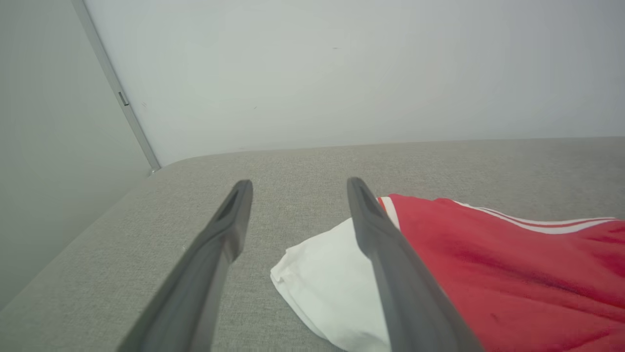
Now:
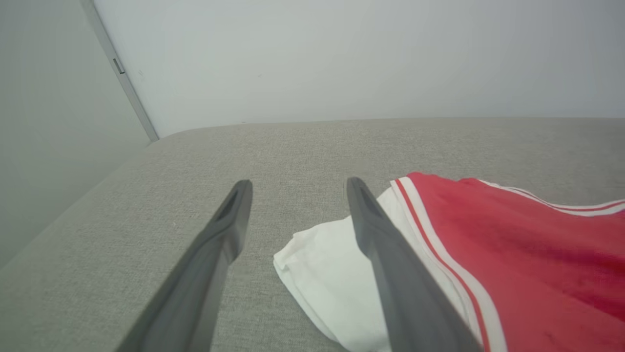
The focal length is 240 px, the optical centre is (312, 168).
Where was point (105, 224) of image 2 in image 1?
[118, 250]
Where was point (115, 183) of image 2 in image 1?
[124, 211]
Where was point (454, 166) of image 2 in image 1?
[434, 189]
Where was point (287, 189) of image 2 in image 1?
[285, 214]
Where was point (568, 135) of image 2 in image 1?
[536, 156]
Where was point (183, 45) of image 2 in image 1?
[185, 79]
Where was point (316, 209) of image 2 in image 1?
[312, 231]
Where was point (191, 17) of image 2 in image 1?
[193, 55]
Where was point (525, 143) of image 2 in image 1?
[497, 165]
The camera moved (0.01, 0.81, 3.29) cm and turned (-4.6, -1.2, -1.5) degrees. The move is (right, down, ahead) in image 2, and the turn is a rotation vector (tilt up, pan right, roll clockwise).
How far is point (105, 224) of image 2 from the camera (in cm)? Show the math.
Match in image 1: (118, 250)
Lens distortion: too large to triangulate
Depth ≈ 25.5 cm
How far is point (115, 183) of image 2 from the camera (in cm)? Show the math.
Match in image 1: (124, 211)
Lens distortion: small
With the camera's turn undone = (124, 211) rotated by (4.6, 1.2, 1.5) degrees = (133, 186)
Shift in x = 133 - 115 = 18 px
Pixels from centre = 133 - 312 = -179 px
Depth = (focal length * move right - pixels from centre * move ahead) / shift = (240 * 0.01 - (-179) * 3.29) / 18 = (2.4 - (-588.91)) / 18 = 591.31 / 18 = 32.9 cm
